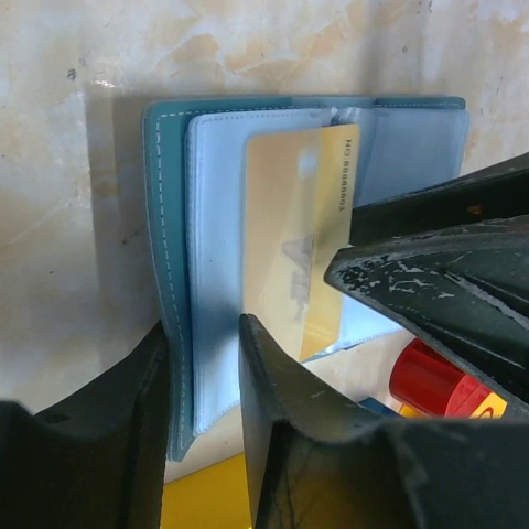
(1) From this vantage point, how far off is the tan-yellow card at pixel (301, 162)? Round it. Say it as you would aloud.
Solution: Fifteen centimetres.
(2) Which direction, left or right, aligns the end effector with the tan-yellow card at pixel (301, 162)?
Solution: Right.
